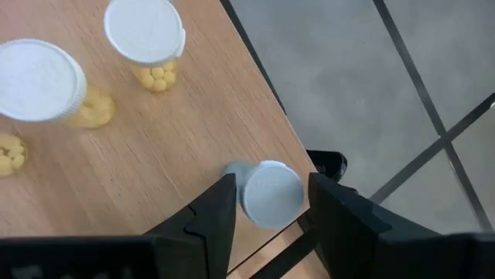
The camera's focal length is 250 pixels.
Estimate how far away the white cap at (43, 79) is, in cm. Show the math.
Actual size ≈ 2.5 cm
Opposite edges: (43, 41), (43, 120)
Apparent size = 120 - 41 = 79 px
Distance = focal length · actual size / apparent size = 250 · 2.5 / 79 = 7.9 cm
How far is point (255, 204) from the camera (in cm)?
9.7
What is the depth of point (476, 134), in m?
1.645
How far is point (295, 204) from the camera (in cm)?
10.0
